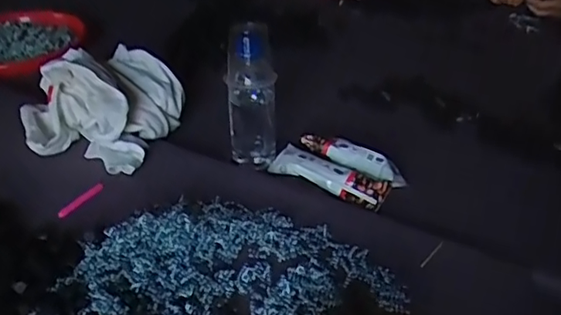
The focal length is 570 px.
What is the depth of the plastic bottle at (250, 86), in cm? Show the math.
Endpoints: (256, 22), (256, 168)
Real size ≈ 18.2 cm
Size in pixels = 168 - 22 = 146 px
Distance = focal length × real size / size in pixels = 570 × 18.2 / 146 = 71.1 cm
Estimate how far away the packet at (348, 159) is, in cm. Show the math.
Endpoints: (300, 137), (406, 183)
Real size ≈ 14.6 cm
Size in pixels = √((406 - 300)² + (183 - 137)²) = 116 px
Distance = focal length × real size / size in pixels = 570 × 14.6 / 116 = 71.7 cm
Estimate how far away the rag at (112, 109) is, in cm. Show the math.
Endpoints: (20, 109), (181, 109)
Real size ≈ 21.5 cm
Size in pixels = 181 - 20 = 161 px
Distance = focal length × real size / size in pixels = 570 × 21.5 / 161 = 76.1 cm
